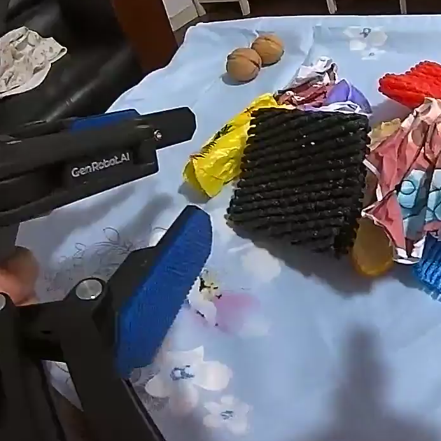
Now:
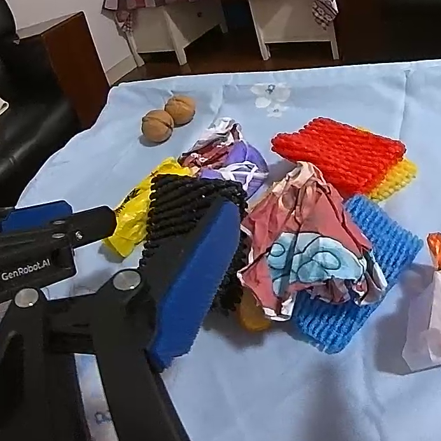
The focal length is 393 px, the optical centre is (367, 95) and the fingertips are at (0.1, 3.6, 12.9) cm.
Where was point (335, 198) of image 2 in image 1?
out of view
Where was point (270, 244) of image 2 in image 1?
[400, 181]
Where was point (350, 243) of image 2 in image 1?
out of view
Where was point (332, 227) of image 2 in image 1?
out of view
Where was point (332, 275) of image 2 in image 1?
out of view
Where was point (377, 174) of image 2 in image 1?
out of view
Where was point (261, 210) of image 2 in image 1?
[389, 145]
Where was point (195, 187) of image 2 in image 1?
[311, 120]
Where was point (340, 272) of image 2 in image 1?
out of view
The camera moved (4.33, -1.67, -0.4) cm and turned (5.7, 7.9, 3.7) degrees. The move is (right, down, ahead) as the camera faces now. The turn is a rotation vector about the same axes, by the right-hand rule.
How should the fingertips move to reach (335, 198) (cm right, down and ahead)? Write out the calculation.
Match in image 1: out of view, so can't triangulate
Depth: about 21.3 cm
Right of the camera = (x - centre x) * depth / focal length = (335 - 367) * 21.3 / 393 = -1.7 cm
Down from the camera = (y - centre y) * depth / focal length = (198 - 95) * 21.3 / 393 = 5.6 cm
Offset = (right, down, depth) - fingertips = (-1.7, 5.6, 21.3) - (0.1, 3.6, 12.9) = (-1.8, 2.0, 8.4) cm
Is that point where the fingertips would close? no
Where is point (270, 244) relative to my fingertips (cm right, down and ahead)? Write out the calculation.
Match in image 1: (400, 181)
Lens distortion: too large to triangulate
Depth: about 19.0 cm
Right of the camera: about -5.1 cm
Down from the camera: about 7.8 cm
Offset = (right, down, depth) - fingertips = (-5.1, 7.8, 19.0) - (0.1, 3.6, 12.9) = (-5.2, 4.2, 6.1) cm
Is that point where the fingertips would close? no
